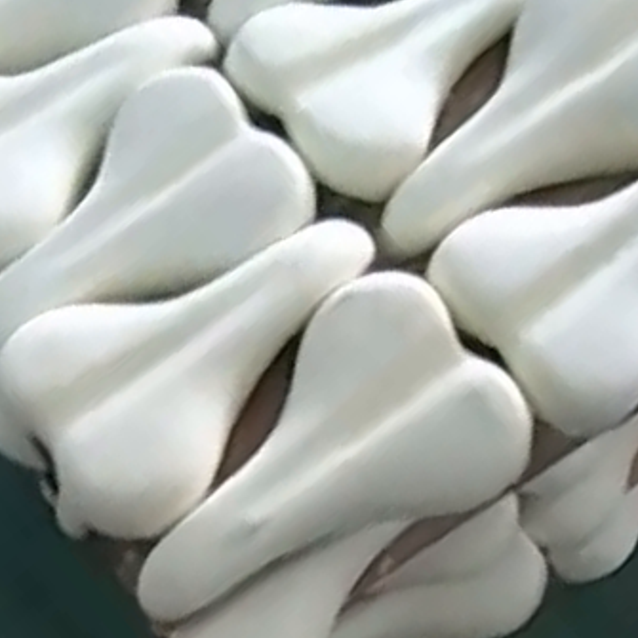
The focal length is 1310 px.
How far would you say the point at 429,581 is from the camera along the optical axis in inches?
38.72

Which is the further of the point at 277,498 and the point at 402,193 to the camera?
the point at 402,193

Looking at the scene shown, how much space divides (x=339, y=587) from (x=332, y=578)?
0.034 feet

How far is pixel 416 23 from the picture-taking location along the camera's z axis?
3.164 ft

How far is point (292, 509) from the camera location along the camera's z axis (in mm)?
798

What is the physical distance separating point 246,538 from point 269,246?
0.19m

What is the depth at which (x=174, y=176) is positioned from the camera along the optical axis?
0.90m

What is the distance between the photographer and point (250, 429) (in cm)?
85.1

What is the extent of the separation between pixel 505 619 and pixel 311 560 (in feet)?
0.84

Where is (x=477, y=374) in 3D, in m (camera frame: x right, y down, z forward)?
(0.099, 0.035, 0.830)

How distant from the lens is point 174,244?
0.87 metres

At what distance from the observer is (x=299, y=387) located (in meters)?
0.84

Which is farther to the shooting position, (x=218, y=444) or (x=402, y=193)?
(x=402, y=193)

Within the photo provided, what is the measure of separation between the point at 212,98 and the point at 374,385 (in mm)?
247

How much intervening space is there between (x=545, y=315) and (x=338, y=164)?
0.603 feet

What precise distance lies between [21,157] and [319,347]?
0.823 ft

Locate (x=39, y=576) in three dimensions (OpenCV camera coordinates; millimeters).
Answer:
(-316, 290, 1461)

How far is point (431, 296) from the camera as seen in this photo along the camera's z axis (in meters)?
0.85

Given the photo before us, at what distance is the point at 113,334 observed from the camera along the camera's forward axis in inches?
33.05

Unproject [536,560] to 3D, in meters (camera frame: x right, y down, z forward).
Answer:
(0.167, 0.187, 1.016)
